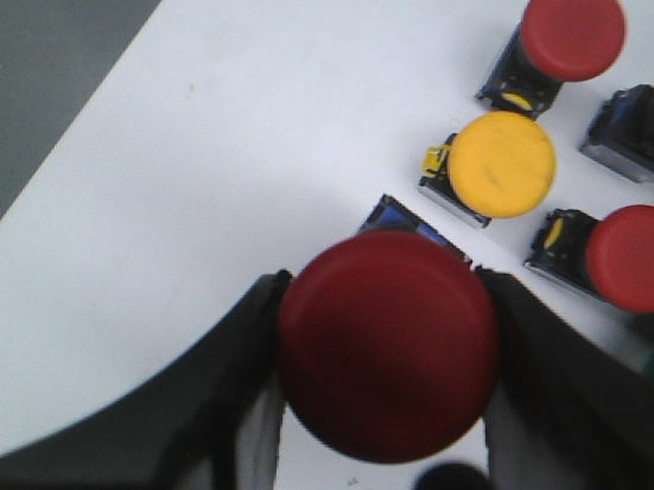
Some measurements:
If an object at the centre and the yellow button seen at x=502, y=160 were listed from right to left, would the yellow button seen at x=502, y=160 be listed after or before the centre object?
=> before
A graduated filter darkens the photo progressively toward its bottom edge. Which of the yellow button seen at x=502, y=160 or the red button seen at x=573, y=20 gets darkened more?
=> the yellow button
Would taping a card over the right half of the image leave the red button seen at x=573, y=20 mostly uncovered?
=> no
